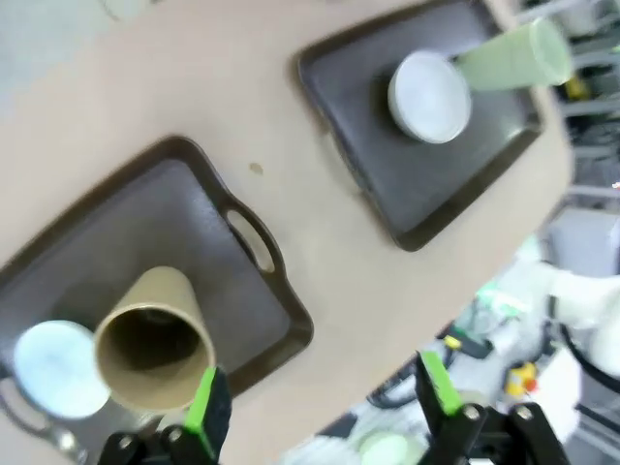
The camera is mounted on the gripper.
The spot at 468,79 lies at roughly 44cm from the camera.
In camera coordinates, the tan-brown cup at 155,340 has a depth of 34cm.
When the spot at 430,280 and the spot at 559,93 are compared by camera distance, the farther is the spot at 559,93.
